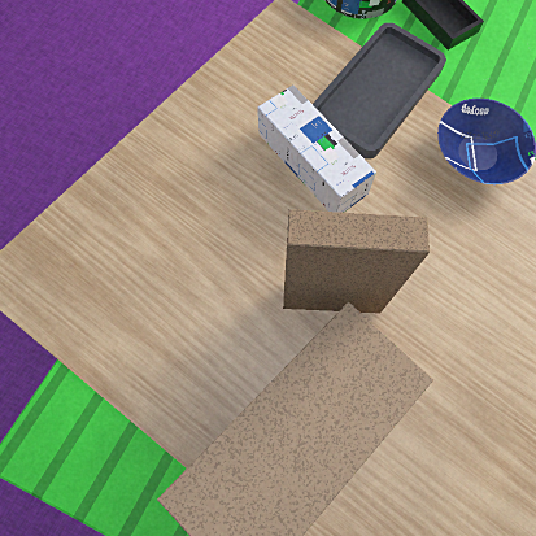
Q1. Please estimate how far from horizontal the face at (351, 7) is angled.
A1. 90 degrees

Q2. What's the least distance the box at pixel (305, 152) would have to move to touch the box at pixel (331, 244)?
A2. 6 cm

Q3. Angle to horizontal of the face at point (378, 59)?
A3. 0 degrees

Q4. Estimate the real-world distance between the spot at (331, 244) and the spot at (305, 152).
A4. 16 cm

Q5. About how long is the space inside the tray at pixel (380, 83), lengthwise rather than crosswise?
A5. 13 cm

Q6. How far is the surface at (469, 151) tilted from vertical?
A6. 90 degrees

